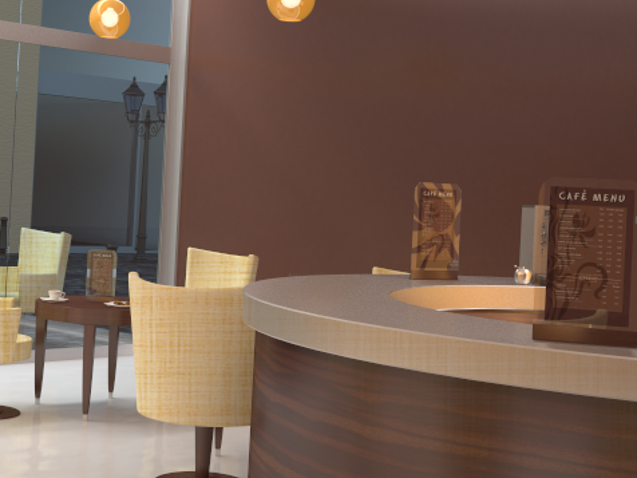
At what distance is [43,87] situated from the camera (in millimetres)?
9151

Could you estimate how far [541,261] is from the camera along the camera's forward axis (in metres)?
3.09

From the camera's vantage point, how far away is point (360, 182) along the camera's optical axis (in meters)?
8.79

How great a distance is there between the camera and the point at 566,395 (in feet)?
9.64

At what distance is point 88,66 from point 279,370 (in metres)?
6.30

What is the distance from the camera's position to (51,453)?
625 centimetres

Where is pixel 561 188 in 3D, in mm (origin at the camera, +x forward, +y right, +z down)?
(3070, 612, -131)

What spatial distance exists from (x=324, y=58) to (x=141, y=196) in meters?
2.07

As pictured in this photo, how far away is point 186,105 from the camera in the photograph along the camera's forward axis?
10144 millimetres

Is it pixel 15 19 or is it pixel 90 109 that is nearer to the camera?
pixel 15 19

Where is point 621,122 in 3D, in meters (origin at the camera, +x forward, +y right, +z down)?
(6.94, 1.72, -0.67)

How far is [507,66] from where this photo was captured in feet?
25.4

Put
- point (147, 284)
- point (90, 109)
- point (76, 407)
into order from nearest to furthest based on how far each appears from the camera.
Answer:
point (147, 284), point (76, 407), point (90, 109)

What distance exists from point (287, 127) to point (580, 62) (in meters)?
2.78

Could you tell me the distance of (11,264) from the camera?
9.05 metres

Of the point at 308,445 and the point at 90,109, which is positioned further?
the point at 90,109

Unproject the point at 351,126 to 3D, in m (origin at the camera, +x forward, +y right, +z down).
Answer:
(8.86, 0.24, -0.84)

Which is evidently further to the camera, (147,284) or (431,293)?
(147,284)

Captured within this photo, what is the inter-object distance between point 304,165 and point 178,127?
59.5 inches

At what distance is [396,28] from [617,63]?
2012 millimetres

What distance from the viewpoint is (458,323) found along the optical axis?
3.37 m

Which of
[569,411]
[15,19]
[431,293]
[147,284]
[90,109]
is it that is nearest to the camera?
[569,411]

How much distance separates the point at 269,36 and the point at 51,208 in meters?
2.22
